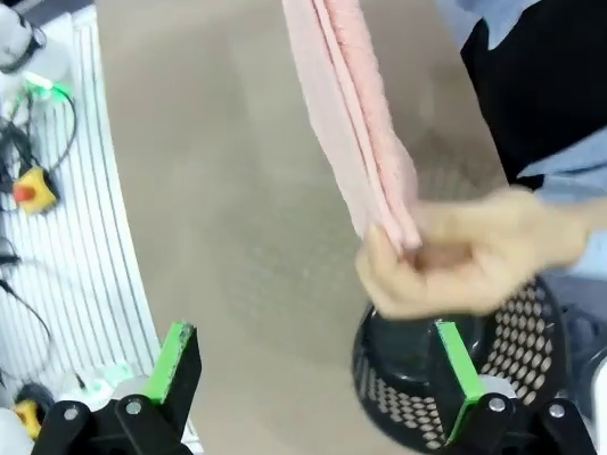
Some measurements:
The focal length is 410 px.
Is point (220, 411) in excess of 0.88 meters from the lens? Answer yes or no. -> no
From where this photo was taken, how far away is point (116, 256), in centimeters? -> roughly 77.5 centimeters
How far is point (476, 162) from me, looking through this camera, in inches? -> roughly 23.4 inches
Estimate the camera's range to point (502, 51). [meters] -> roughly 0.503 meters
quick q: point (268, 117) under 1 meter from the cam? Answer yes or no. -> yes
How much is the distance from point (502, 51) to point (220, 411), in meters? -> roughly 0.691 meters
